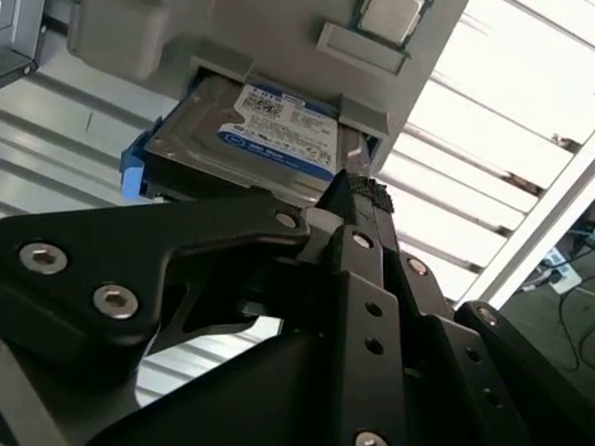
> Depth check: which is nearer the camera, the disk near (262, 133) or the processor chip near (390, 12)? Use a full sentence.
Of the disk near (262, 133) and the processor chip near (390, 12), the shallower in depth is the disk.
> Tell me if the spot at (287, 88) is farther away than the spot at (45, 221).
Yes
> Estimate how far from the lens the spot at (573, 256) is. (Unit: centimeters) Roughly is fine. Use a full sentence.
The camera sees the spot at (573, 256) at a depth of 131 cm.
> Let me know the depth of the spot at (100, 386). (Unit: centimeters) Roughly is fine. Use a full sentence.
The z-distance from the camera to the spot at (100, 386) is 7 cm.
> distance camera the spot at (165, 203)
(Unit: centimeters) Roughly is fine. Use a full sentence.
In camera coordinates, the spot at (165, 203) has a depth of 10 cm.
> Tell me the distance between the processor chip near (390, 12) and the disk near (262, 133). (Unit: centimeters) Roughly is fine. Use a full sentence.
A straight line from the processor chip near (390, 12) to the disk near (262, 133) would be 12 cm long.
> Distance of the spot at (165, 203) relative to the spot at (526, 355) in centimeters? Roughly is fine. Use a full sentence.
The estimated distance from the spot at (165, 203) to the spot at (526, 355) is 8 cm.
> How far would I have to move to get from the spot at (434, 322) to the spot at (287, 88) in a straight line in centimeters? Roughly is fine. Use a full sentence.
The estimated distance from the spot at (287, 88) to the spot at (434, 322) is 26 cm.
